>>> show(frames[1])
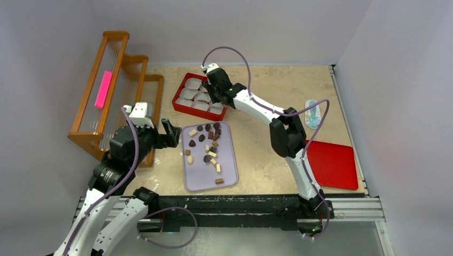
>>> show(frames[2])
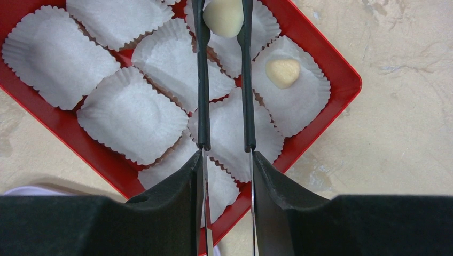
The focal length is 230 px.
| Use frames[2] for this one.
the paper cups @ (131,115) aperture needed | 8.4 centimetres. |
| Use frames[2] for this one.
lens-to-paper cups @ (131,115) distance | 22.4 centimetres. |
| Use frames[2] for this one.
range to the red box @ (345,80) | 20.5 centimetres. |
